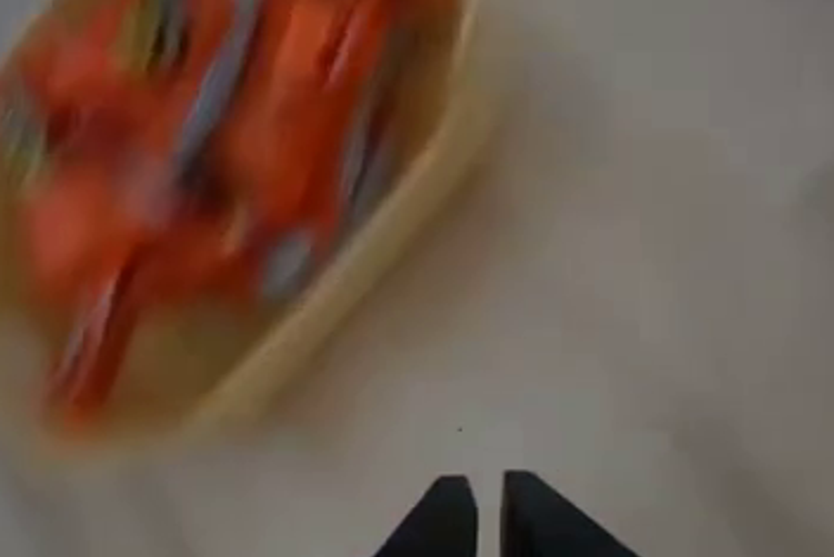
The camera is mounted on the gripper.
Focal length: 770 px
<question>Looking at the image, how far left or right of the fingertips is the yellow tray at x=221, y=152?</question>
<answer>left 1.9 inches</answer>
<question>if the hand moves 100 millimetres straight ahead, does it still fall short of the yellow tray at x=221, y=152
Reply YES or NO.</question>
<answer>NO</answer>
